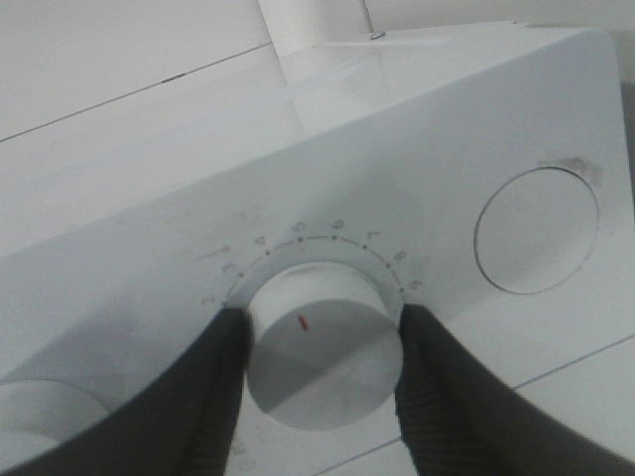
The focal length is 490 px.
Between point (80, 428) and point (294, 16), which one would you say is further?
point (294, 16)

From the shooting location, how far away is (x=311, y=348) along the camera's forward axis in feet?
0.357

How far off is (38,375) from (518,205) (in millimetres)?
126

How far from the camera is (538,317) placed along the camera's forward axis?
14.1 cm

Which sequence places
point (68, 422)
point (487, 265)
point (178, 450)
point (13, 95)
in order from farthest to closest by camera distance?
point (13, 95), point (487, 265), point (68, 422), point (178, 450)

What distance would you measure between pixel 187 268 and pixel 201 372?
36mm

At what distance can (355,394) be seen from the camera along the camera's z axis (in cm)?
11.4

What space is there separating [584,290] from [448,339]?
0.204 feet

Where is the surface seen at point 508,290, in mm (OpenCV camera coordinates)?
(52, 19, 136)

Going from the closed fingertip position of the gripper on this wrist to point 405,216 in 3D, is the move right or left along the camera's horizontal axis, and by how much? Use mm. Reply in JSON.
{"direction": "right", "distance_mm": 22}

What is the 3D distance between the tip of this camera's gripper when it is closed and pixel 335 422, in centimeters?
1.7

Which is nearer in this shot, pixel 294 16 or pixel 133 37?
pixel 294 16

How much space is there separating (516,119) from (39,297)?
120 mm

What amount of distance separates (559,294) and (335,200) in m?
0.071

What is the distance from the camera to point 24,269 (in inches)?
4.39

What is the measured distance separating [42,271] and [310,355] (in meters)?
0.063

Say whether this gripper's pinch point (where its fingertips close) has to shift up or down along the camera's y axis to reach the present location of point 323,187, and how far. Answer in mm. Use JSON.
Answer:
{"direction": "up", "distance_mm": 39}

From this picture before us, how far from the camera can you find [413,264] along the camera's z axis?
128mm

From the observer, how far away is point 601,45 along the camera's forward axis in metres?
0.120

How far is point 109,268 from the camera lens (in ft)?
0.376

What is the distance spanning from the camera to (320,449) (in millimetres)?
142

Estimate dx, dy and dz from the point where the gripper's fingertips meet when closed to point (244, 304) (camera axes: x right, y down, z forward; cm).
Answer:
(-1.8, -1.0, 0.3)

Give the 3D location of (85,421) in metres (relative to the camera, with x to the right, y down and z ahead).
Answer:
(-0.053, 0.046, 0.114)

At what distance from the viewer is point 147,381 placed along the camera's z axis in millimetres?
125

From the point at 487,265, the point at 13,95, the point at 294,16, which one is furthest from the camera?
the point at 13,95

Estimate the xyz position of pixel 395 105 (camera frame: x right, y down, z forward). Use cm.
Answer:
(1.8, -2.6, 11.5)

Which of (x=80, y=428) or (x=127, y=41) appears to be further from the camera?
(x=127, y=41)
